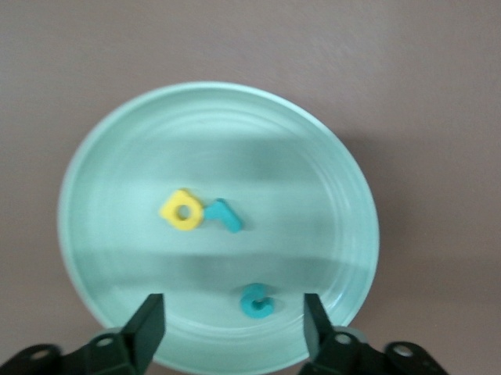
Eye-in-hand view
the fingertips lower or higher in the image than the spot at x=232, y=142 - lower
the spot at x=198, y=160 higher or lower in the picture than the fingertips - higher
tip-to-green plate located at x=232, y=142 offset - 3 millimetres to the left, 90 millimetres up and 32 millimetres forward
